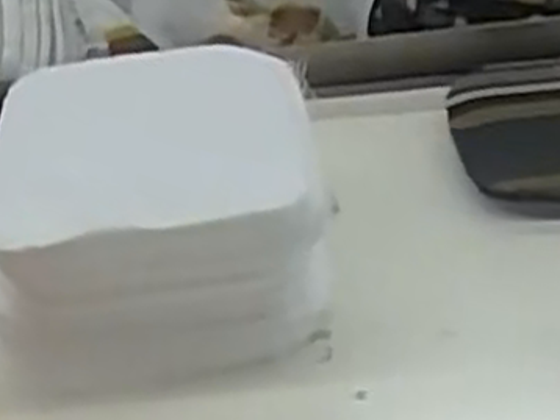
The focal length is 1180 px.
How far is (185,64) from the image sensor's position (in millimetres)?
529

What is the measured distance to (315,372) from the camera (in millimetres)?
436

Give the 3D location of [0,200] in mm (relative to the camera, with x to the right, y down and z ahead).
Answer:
(-134, -4, 558)

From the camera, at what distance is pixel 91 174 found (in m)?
0.544

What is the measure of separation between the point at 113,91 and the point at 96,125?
18 millimetres

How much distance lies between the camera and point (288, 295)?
44.1cm

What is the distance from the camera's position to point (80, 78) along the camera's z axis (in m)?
0.530

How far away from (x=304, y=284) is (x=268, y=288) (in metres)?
0.014

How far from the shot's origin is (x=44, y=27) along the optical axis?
65.6cm

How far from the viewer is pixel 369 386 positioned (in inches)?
16.78

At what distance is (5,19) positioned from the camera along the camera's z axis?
65.0 centimetres

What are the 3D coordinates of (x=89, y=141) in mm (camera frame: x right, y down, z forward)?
(-87, -32, 538)

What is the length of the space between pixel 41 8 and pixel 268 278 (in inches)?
11.63

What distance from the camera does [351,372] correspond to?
0.434 metres

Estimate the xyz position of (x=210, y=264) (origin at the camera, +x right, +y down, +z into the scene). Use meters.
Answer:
(-0.026, 0.021, 0.443)
